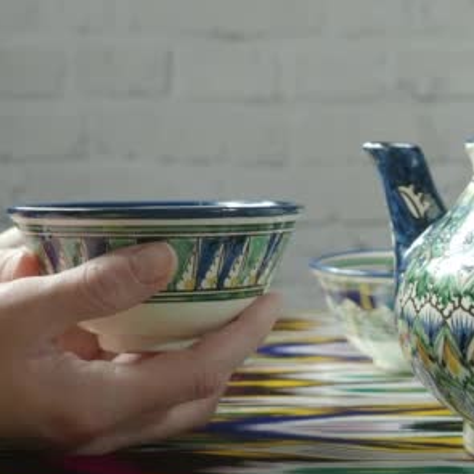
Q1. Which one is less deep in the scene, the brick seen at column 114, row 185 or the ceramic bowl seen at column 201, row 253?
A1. ceramic bowl

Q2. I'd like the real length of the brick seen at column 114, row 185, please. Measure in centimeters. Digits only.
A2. 18.2

